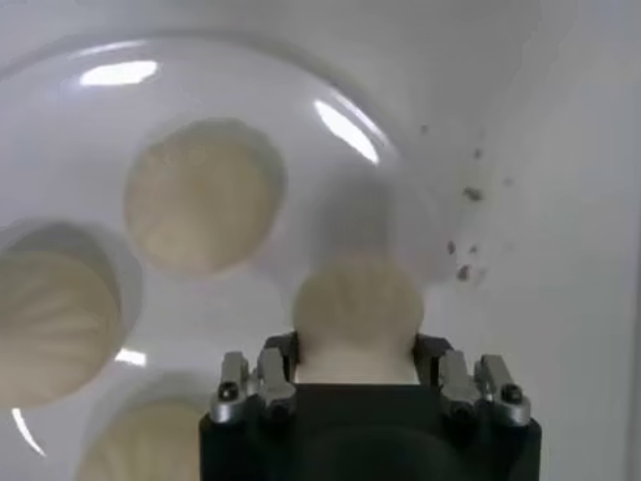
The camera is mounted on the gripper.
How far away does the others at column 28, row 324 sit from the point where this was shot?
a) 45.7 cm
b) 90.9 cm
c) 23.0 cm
c
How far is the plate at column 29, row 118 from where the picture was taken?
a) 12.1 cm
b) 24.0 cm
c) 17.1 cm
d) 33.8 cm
b
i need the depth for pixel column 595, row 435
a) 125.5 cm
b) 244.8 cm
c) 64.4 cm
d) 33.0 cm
d
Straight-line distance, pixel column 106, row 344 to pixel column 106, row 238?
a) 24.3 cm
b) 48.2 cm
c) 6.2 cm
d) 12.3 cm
c
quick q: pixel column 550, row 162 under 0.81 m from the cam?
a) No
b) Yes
b
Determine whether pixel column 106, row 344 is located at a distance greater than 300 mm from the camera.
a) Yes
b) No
b
